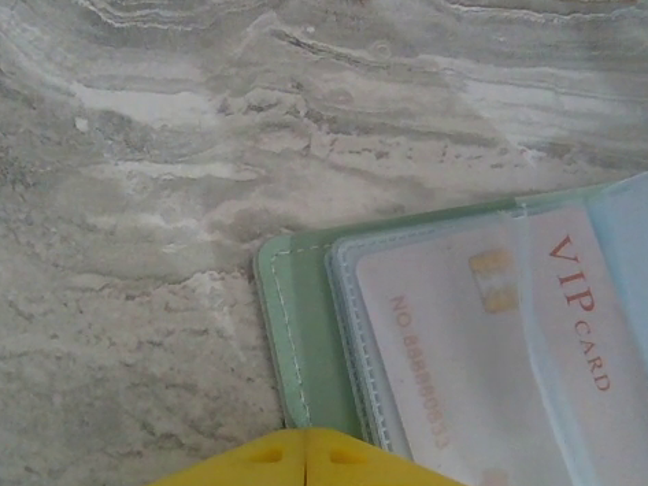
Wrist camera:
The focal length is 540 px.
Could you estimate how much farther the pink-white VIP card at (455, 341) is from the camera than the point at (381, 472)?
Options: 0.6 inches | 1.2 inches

1.2 inches

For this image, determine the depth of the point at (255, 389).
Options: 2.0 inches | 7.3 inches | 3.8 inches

3.8 inches

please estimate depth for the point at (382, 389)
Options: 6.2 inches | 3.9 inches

3.9 inches

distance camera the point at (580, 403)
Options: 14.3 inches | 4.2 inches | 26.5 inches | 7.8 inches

4.2 inches

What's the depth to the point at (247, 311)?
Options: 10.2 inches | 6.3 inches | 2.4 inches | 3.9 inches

3.9 inches

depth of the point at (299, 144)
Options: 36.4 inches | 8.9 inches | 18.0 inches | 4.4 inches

4.4 inches

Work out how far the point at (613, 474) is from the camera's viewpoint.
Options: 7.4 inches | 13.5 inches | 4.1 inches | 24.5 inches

4.1 inches

